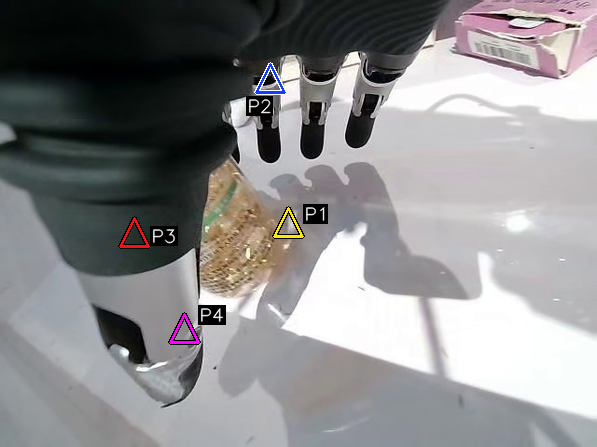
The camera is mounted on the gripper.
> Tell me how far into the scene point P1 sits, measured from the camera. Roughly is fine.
162mm
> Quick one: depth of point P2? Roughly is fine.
109mm
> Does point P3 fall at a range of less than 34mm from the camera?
no
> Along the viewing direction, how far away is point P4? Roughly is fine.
70mm
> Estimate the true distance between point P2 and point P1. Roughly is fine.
75mm
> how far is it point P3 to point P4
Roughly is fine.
29mm
